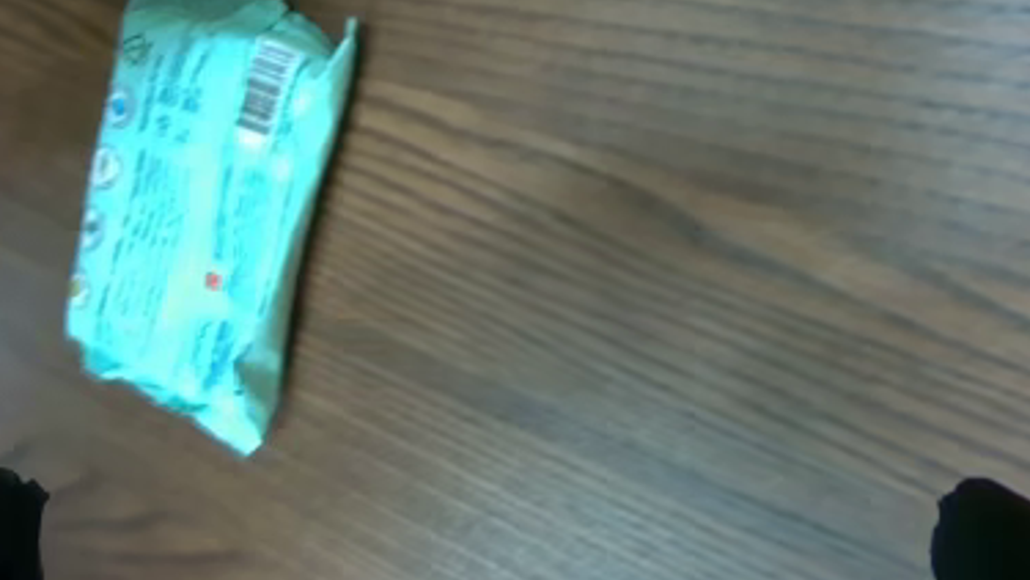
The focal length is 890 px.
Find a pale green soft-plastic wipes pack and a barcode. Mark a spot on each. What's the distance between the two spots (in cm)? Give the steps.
Pale green soft-plastic wipes pack: pixel (229, 83), depth ≈ 24.9 cm
Barcode: pixel (278, 59), depth ≈ 24.4 cm
Difference across the image ≈ 1.6 cm
Depth difference = 24.9 - 24.4 = 0.5 cm
Distance = √(difference across the image² + depth difference²) = √(1.6² + 0.5²) = 1.7 cm
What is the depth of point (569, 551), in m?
0.252
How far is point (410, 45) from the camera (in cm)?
25.3
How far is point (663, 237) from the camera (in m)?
0.233
